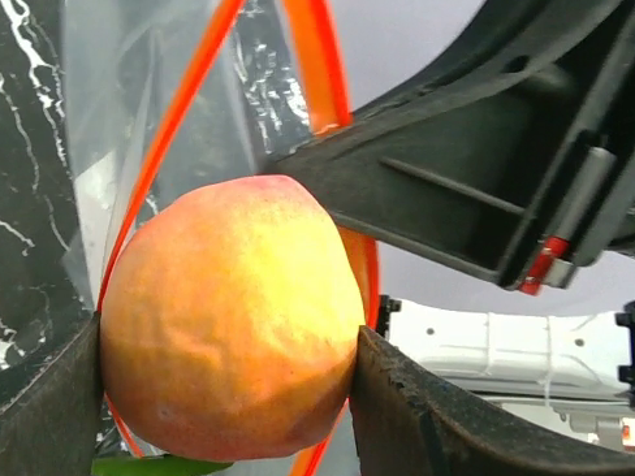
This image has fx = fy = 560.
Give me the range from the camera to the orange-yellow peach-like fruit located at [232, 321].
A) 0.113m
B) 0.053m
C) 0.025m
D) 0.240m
A

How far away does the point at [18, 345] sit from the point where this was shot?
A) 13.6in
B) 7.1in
A

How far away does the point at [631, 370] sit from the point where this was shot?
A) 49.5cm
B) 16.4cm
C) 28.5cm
A

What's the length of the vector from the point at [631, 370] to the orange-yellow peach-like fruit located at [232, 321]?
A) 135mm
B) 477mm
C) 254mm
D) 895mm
B

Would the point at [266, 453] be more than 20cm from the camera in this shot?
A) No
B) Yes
A

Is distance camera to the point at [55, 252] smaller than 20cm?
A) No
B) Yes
A

